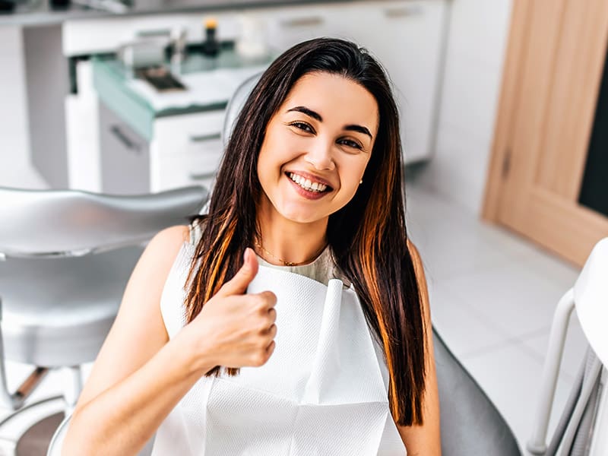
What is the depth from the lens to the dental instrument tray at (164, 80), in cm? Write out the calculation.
Edges: (134, 70), (186, 89)
True span across the view ≈ 16.0 cm
Span in pixels = √((186 − 134)² + (89 − 70)²) = 55 px
Focal length ≈ 820 px
Distance = focal length × true span / span in pixels = 820 × 16.0 / 55 = 238.5 cm
